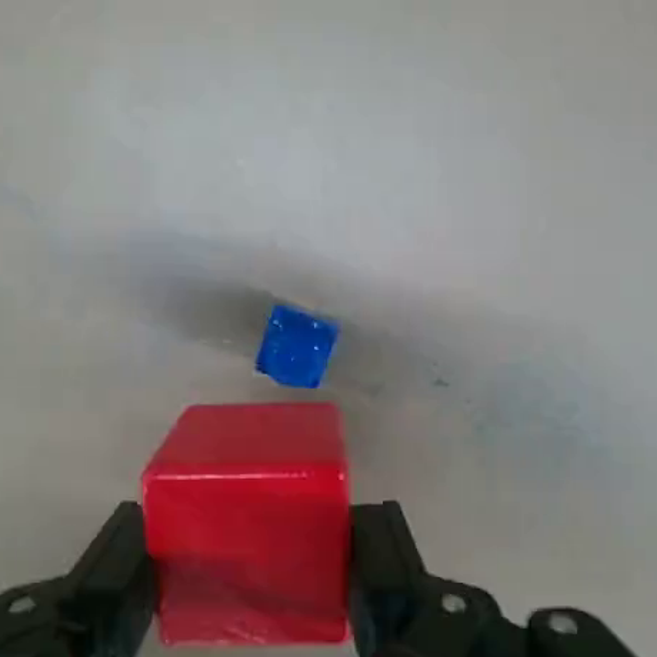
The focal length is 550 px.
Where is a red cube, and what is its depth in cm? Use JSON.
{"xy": [244, 484], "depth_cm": 11.6}
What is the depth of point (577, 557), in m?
0.309
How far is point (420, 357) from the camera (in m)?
0.287
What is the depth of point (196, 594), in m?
0.121
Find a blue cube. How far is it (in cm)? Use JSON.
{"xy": [299, 342], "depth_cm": 24.4}
